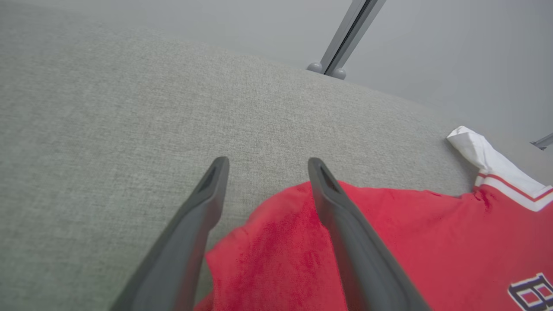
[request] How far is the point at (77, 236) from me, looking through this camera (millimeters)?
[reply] 97 millimeters, roughly.
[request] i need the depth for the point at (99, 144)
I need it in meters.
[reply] Around 0.128 meters.
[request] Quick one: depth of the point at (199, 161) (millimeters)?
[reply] It's about 142 millimeters away.
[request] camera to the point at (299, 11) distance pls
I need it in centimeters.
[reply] About 46.1 centimeters.
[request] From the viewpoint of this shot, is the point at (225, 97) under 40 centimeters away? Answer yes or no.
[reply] Yes.
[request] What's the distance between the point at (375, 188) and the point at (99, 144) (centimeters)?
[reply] Around 19.7 centimeters, point to point.
